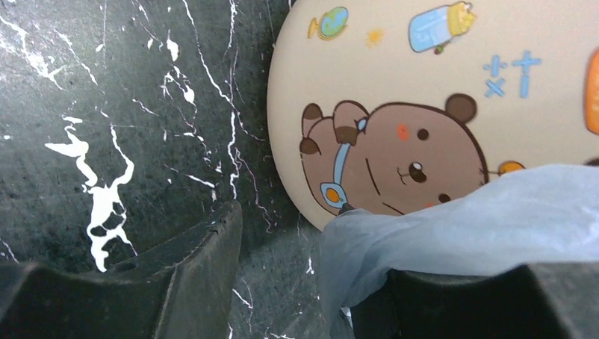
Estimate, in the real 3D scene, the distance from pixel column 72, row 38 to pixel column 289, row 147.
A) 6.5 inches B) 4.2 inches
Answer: B
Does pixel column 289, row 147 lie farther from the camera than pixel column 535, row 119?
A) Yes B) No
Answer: A
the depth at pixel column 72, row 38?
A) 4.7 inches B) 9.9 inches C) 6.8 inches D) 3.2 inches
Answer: A
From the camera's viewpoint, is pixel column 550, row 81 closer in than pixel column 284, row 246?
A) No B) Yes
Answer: B
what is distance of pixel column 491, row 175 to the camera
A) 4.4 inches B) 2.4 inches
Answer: A
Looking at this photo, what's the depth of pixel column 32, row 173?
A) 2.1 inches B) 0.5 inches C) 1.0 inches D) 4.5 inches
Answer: D
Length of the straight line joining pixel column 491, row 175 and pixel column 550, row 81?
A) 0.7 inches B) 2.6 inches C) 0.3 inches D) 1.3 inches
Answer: D
